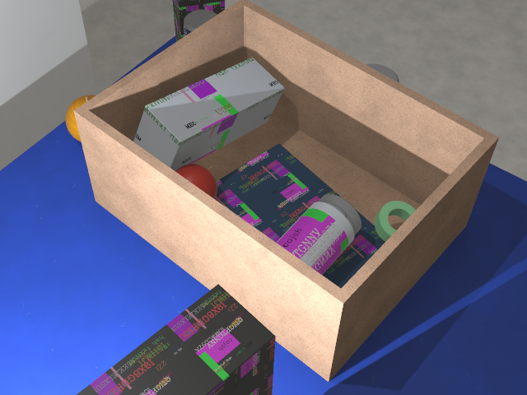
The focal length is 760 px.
- range to the box at (208,113) (centimeters): 95.8
- the spot at pixel (108,22) z-depth (centimeters): 227.6
- the spot at pixel (350,281) vs the jar at (322,232) farther: jar at (322,232)
- the spot at pixel (134,11) observed depth (centimeters): 231.4
- the spot at pixel (286,54) distance from lens (centimeters): 103.2
- the spot at pixel (279,69)-the spot at pixel (324,360) closer to camera: spot at pixel (324,360)
- the spot at pixel (134,11) to the spot at pixel (350,281) dist (centimeters): 176.2
- straight-line distance the box at (208,113) to the jar at (322,232) (centimeters): 21.6
